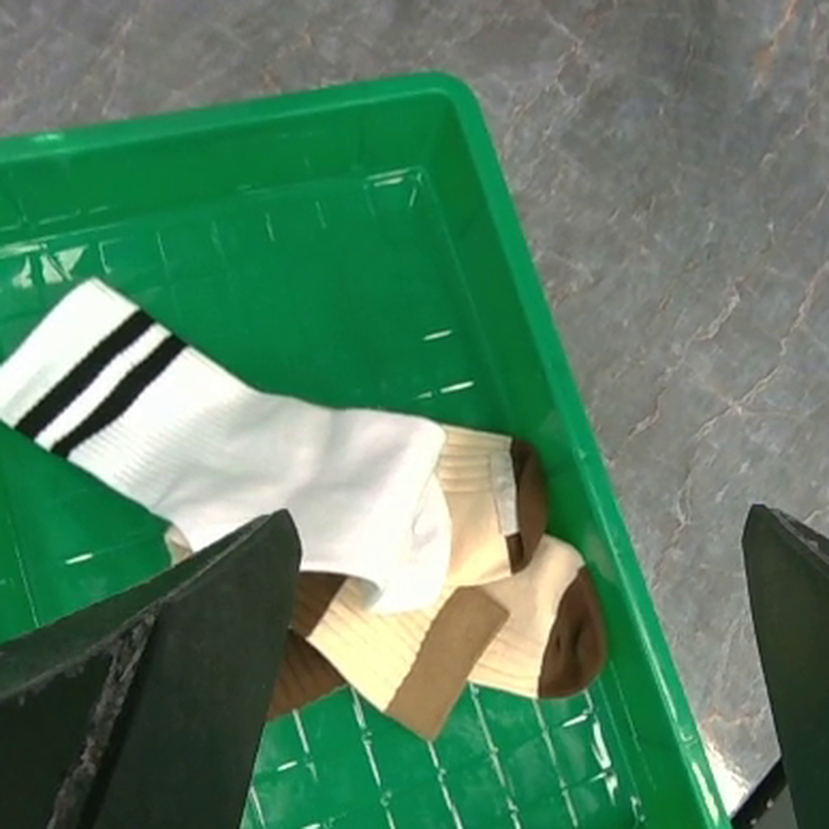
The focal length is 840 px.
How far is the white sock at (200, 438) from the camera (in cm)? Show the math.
Physical size: about 19.8 cm
Endpoints: (10, 358), (449, 543)
Size in the image = sqrt((449 - 10)^2 + (543 - 358)^2) = 476 px
Depth = focal length * physical size / size in the image = 840 * 19.8 / 476 = 34.9 cm
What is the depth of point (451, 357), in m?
0.408
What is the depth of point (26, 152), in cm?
31.9
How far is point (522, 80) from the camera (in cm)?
45.6
